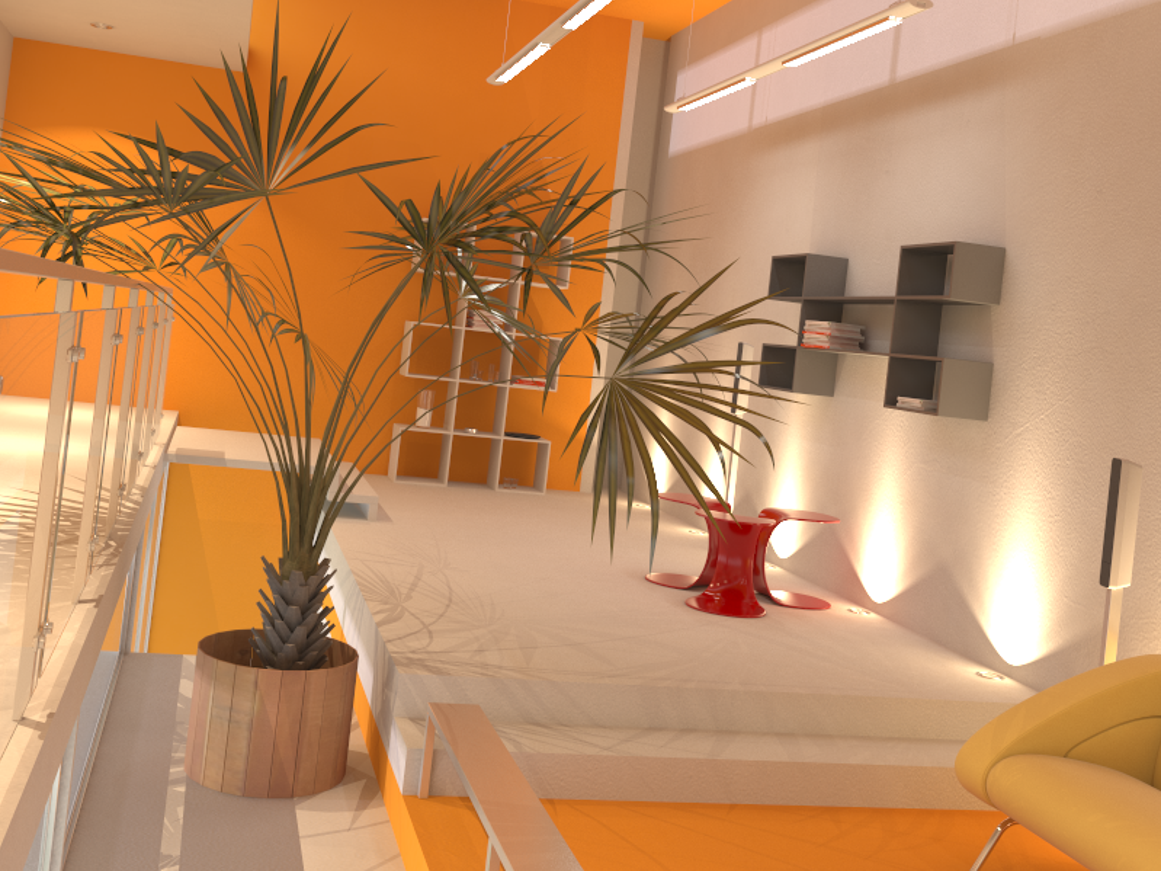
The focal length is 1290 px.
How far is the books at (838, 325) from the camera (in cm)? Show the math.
Edges: (804, 325), (865, 328)
True size ≈ 33.4 cm
Size in pixels = √((865 − 804)² + (328 − 325)²) = 61 px
Distance = focal length × true size ÷ size in pixels = 1290 × 33.4 ÷ 61 = 706.3 cm
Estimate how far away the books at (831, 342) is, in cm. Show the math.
Edges: (802, 340), (860, 345)
True size ≈ 31.4 cm
Size in pixels = √((860 − 802)² + (345 − 340)²) = 58 px
Distance = focal length × true size ÷ size in pixels = 1290 × 31.4 ÷ 58 = 698.4 cm
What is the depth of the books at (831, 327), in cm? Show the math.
Edges: (805, 326), (862, 329)
True size ≈ 31.2 cm
Size in pixels = √((862 − 805)² + (329 − 326)²) = 57 px
Distance = focal length × true size ÷ size in pixels = 1290 × 31.2 ÷ 57 = 706.1 cm
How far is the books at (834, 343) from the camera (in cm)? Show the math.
Edges: (802, 344), (860, 345)
True size ≈ 31.8 cm
Size in pixels = √((860 − 802)² + (345 − 344)²) = 58 px
Distance = focal length × true size ÷ size in pixels = 1290 × 31.8 ÷ 58 = 707.3 cm
